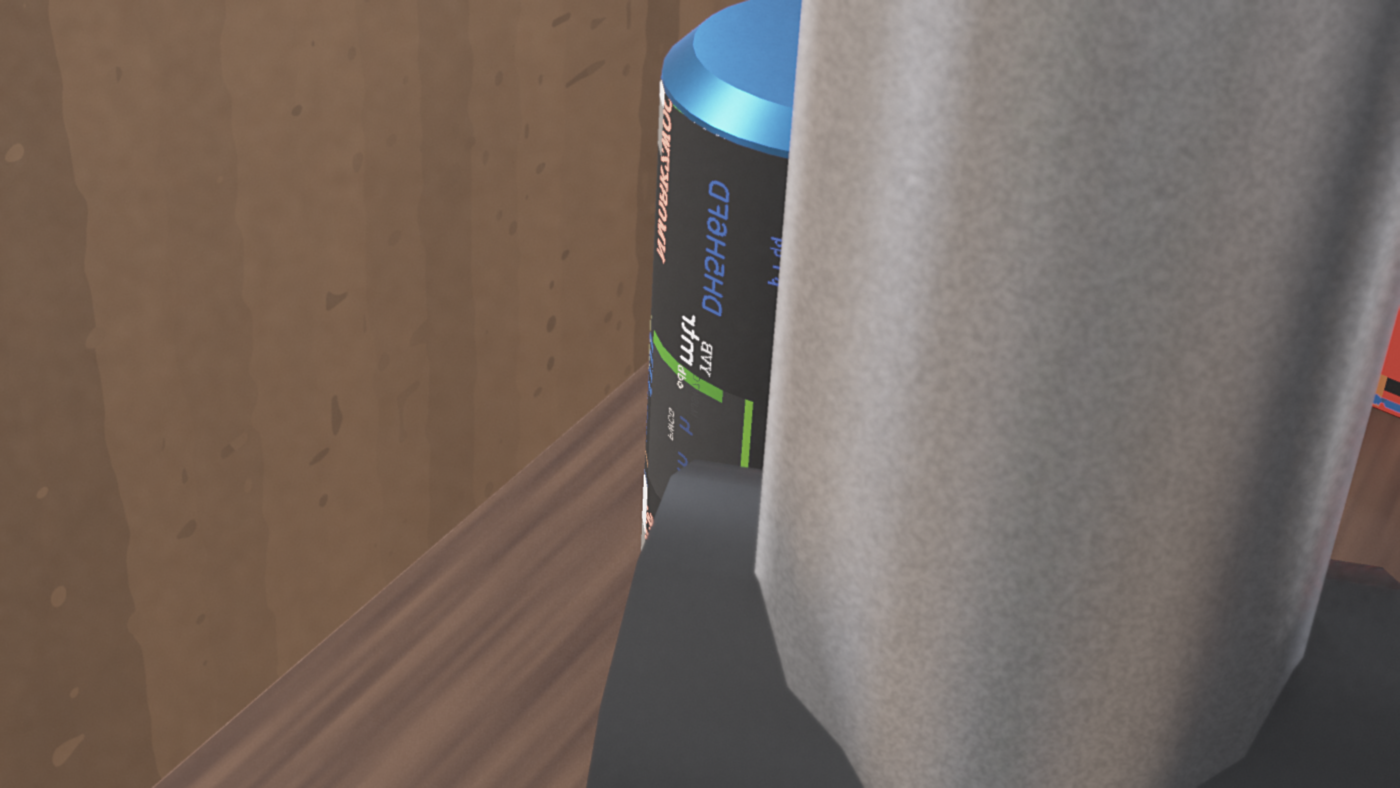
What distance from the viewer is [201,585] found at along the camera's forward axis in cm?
82.2

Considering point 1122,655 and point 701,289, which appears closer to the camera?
point 1122,655

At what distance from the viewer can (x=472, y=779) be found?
0.33 meters

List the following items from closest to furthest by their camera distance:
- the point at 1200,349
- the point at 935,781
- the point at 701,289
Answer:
the point at 1200,349 < the point at 935,781 < the point at 701,289

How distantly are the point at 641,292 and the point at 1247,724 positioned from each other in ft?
3.16

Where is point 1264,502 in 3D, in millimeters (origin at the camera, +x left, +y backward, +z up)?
(-43, -148, -8)

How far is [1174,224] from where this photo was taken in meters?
0.13

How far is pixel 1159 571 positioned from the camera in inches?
5.84

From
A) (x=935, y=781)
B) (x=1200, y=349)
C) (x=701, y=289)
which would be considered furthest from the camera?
(x=701, y=289)

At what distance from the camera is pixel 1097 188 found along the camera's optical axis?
13.2 cm

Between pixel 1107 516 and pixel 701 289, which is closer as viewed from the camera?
pixel 1107 516

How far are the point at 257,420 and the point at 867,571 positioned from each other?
0.70 m

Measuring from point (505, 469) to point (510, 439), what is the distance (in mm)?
17

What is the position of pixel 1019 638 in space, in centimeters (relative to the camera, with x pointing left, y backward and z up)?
(-2.5, -15.2, -1.9)

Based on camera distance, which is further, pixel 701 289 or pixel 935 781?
pixel 701 289

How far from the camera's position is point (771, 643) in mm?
173

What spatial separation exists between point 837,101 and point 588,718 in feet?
0.71

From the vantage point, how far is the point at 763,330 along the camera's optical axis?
25.6cm

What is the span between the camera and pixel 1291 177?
13.1cm

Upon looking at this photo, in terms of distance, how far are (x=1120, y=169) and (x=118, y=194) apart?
0.63 metres

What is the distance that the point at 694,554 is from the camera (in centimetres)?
17.9

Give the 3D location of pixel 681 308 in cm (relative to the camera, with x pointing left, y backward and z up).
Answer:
(0.3, -26.5, 1.2)

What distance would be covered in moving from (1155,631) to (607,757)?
0.05 m
